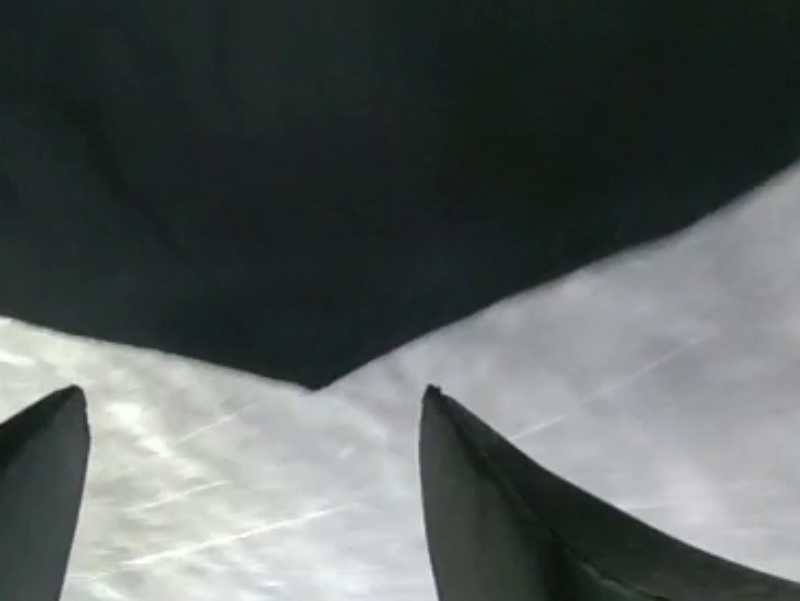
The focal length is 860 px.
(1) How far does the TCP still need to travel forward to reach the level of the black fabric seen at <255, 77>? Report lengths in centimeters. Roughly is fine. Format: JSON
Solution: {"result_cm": 3}
